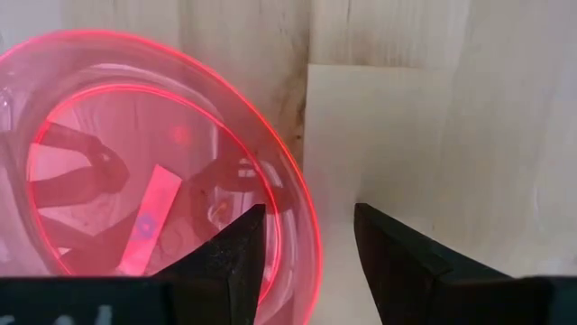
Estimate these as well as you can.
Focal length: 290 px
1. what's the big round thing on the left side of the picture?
it's a see-through reddish-pink plate or shallow dish.
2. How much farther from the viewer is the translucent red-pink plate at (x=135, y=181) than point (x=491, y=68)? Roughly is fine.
Around 3 cm, I think.
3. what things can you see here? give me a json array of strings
["translucent red-pink plate", "pale flat square-cornered piece", "black gripper fingers", "light wood-look surface"]
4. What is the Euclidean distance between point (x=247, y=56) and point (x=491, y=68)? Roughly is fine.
My estimate is 7 cm.
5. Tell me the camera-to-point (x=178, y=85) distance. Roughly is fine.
About 10 cm.
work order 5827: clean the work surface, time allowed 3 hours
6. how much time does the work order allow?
the work order allows 3 hours.
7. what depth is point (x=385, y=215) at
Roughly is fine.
Close to 9 cm.
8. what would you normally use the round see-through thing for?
holding or serving food
